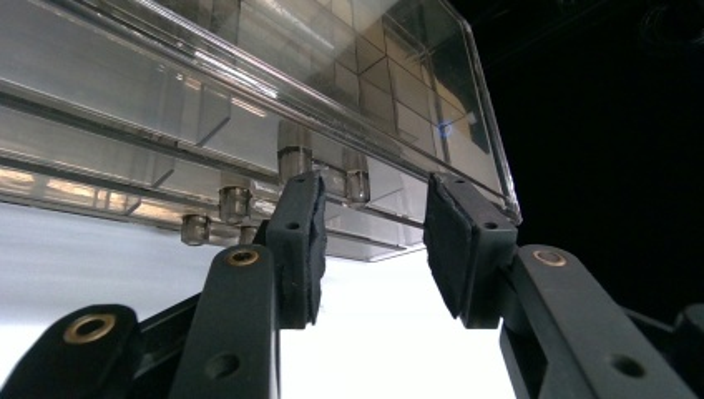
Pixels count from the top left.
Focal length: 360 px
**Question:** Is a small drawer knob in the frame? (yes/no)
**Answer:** yes

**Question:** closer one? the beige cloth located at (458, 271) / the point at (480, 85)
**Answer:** I'd need a view that shows the beige cloth, and this one doesn't.

